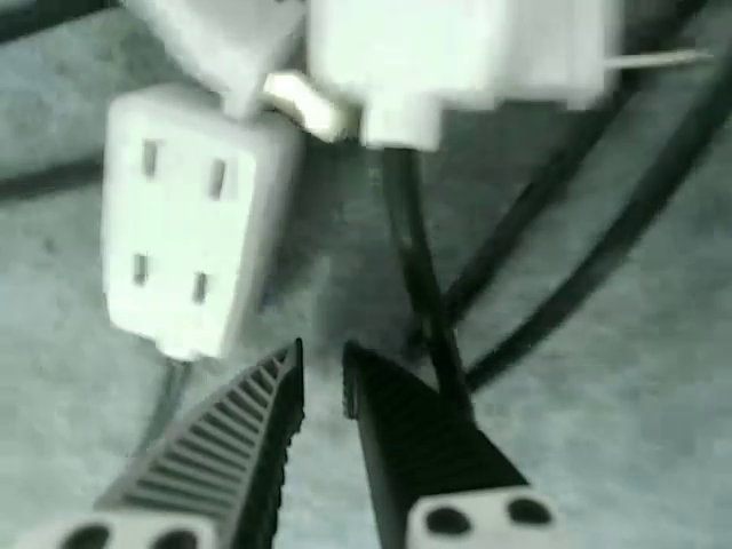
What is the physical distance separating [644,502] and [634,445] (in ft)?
0.057

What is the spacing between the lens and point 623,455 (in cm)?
12.4

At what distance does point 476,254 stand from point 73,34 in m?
0.097

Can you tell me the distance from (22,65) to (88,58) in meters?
0.016

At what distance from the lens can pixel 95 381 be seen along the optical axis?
0.137 m

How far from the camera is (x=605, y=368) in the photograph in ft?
0.385

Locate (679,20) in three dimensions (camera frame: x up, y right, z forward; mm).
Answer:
(45, 55, 90)

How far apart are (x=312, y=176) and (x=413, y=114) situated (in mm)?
36

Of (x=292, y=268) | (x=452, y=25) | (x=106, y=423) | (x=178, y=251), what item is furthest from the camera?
(x=106, y=423)

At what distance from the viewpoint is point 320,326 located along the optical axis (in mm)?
123

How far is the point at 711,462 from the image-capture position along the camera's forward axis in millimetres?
122

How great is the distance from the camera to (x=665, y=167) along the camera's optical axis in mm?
80

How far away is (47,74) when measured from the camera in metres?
0.112

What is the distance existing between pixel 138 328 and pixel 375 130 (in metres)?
0.063

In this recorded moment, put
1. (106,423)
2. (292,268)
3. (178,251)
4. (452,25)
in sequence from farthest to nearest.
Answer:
(106,423)
(292,268)
(178,251)
(452,25)

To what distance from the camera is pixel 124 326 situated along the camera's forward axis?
0.351 feet

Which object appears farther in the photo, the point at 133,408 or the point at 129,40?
the point at 133,408

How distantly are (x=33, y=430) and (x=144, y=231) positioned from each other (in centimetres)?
8.8

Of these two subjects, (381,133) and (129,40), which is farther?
(129,40)

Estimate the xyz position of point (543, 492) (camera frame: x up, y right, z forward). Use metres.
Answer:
(-0.055, 0.045, 0.130)

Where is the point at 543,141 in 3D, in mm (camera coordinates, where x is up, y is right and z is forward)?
(26, 36, 102)

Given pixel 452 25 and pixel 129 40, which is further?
pixel 129 40

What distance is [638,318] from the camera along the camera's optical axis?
0.112m
